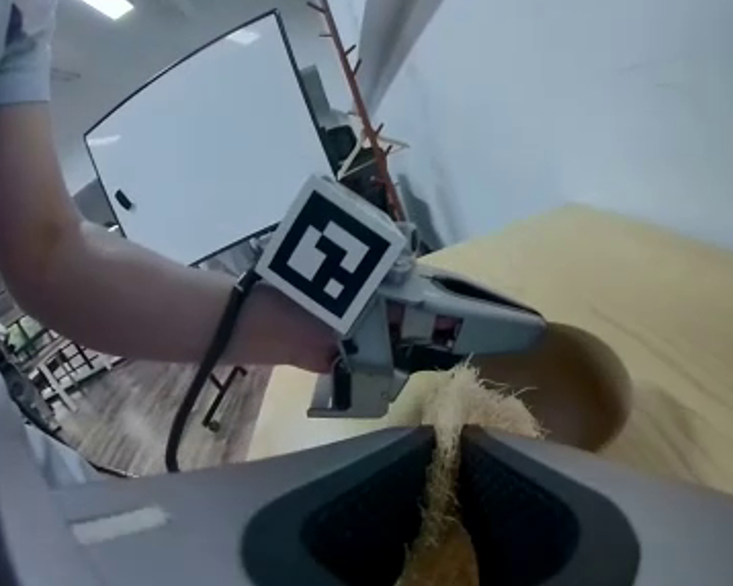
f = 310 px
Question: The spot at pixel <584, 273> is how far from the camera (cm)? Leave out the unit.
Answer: 31.6

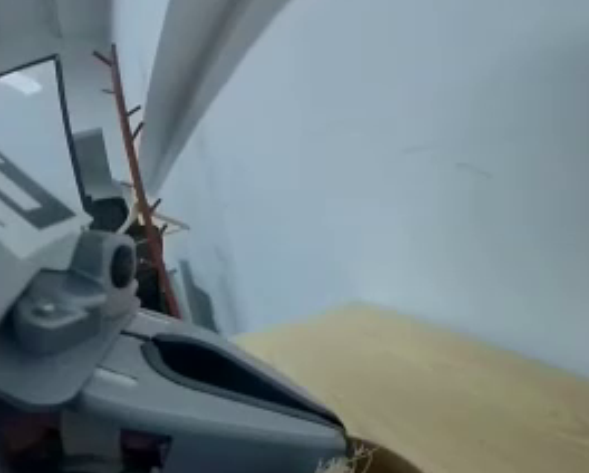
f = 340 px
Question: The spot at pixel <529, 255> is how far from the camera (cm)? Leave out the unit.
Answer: 30.1

